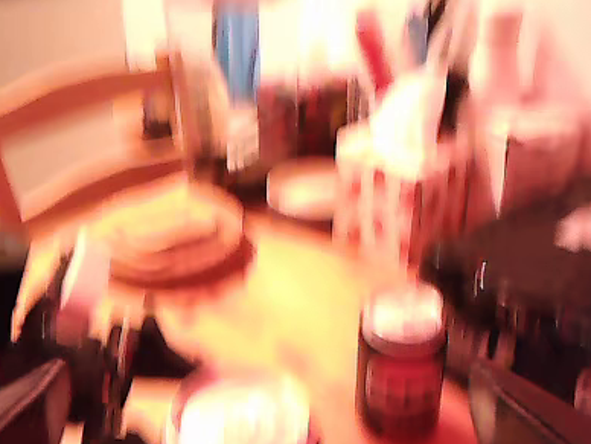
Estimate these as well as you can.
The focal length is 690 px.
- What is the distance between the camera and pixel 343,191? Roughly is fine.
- 0.78 meters.
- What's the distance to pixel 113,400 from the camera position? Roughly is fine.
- 0.42 meters.
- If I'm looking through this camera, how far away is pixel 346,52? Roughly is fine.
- 0.97 meters.
